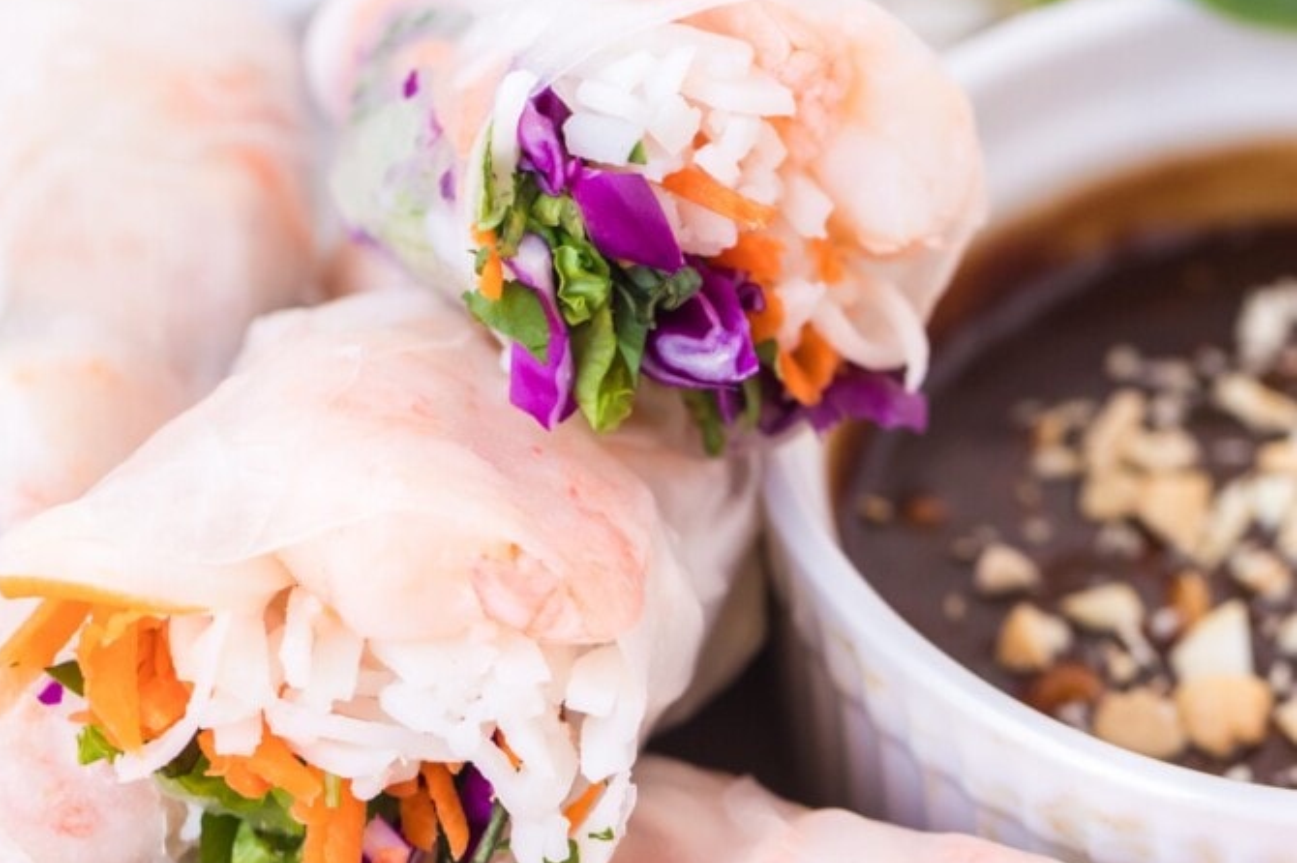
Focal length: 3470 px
Let's figure out how wide the shredded red cabbage at pixel 558,364 is. In cm, please. Tell me briefly.
About 0.4 centimetres.
Give me the range from the camera to the shredded red cabbage at pixel 558,364. In cm, please. Tell me briefly.
Roughly 24.8 centimetres.
